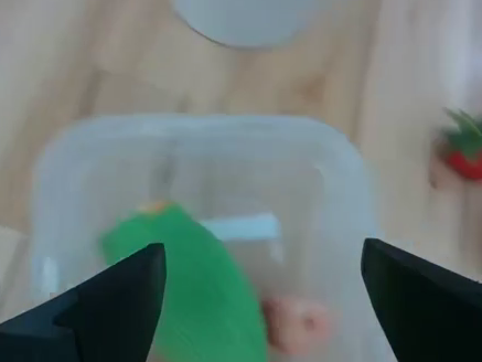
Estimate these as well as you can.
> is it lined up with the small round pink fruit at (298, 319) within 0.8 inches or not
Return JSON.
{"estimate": false}
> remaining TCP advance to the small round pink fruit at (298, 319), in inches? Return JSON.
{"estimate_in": 0.9}
